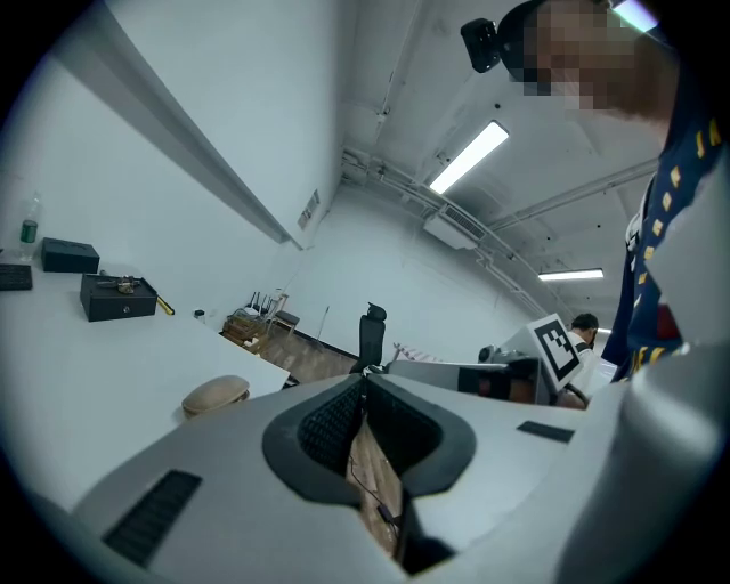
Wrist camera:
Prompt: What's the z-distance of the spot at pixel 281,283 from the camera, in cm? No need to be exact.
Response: Roughly 269 cm.

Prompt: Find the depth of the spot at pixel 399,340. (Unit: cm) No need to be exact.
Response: Close to 317 cm.

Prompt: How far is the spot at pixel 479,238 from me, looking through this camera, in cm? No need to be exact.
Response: About 256 cm from the camera.

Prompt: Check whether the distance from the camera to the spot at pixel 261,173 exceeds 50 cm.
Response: Yes

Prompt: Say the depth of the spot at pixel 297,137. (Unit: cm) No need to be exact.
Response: Roughly 109 cm from the viewpoint.

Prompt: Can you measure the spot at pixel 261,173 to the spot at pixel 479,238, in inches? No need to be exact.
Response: They're about 125 in apart.

